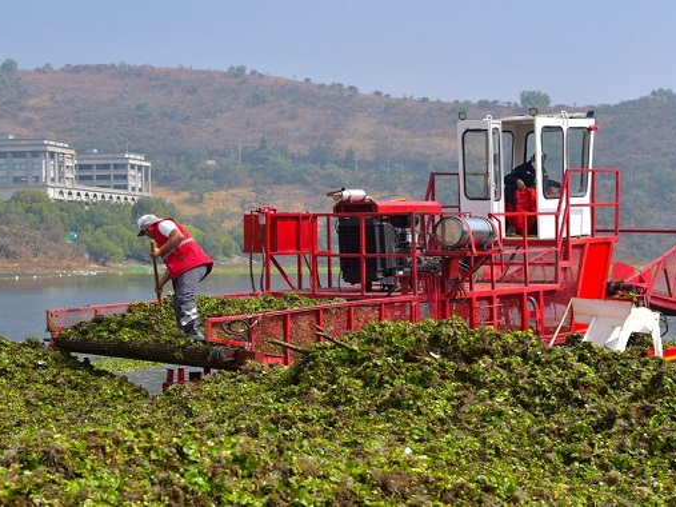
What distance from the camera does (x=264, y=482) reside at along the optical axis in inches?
335

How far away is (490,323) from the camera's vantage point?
1811 centimetres

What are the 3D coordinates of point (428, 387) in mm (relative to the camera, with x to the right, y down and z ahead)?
(843, 1245, 12592)

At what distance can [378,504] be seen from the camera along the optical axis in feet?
28.1

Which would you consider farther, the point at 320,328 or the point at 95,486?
the point at 320,328

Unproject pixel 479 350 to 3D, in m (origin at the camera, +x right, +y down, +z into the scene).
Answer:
(1.41, 0.96, 13.52)

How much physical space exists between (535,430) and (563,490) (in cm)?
165

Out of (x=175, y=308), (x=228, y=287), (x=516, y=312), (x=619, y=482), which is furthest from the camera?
(x=228, y=287)

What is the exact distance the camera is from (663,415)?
1175 centimetres

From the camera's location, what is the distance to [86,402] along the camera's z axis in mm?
14296

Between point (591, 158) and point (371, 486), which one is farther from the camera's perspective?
point (591, 158)

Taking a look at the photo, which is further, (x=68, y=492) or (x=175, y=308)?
(x=175, y=308)

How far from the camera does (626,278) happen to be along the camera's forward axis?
2206cm

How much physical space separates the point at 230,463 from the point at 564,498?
245cm

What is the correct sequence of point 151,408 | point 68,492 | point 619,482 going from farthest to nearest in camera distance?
point 151,408 → point 619,482 → point 68,492

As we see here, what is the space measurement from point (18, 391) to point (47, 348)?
1927mm

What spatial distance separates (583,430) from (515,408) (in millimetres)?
783

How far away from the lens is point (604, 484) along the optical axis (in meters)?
10.2

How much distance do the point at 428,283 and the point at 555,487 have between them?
8165mm

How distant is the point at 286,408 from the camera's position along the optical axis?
1192 cm

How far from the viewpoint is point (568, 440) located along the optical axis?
11.3 metres

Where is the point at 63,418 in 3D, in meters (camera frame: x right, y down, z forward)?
(-2.68, 1.61, 13.19)

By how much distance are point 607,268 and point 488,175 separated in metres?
2.26
